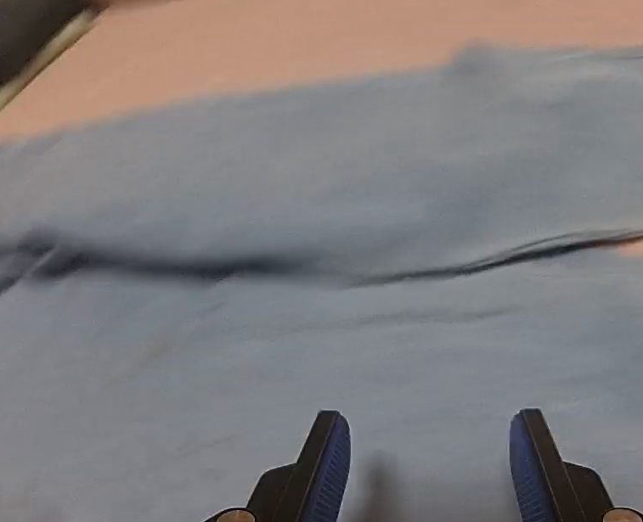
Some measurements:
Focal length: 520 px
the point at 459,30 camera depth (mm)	346
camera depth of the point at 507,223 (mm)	193
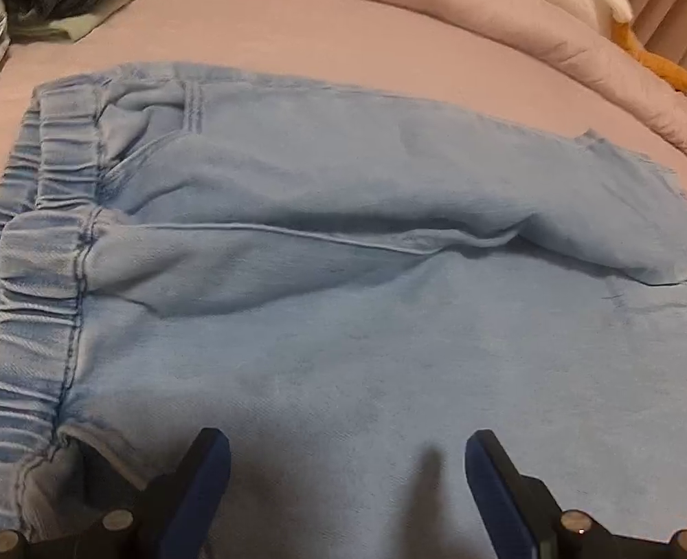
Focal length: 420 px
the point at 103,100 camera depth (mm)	173
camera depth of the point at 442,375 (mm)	156
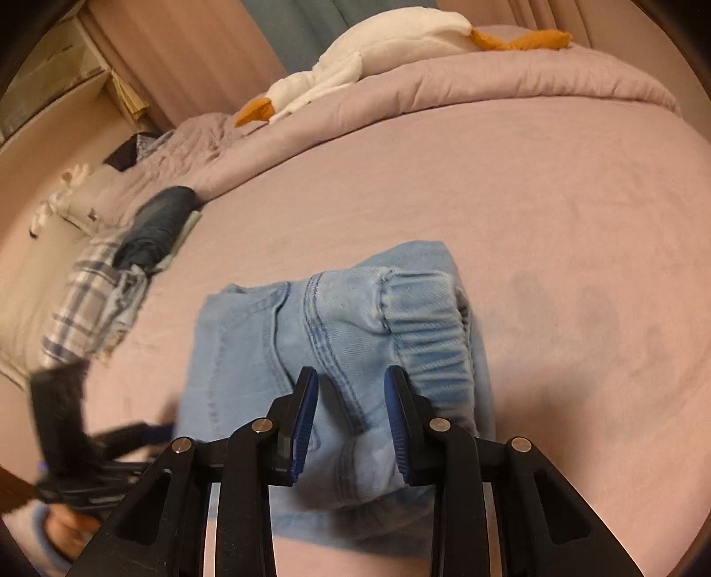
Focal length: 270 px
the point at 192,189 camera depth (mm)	576
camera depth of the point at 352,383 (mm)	126
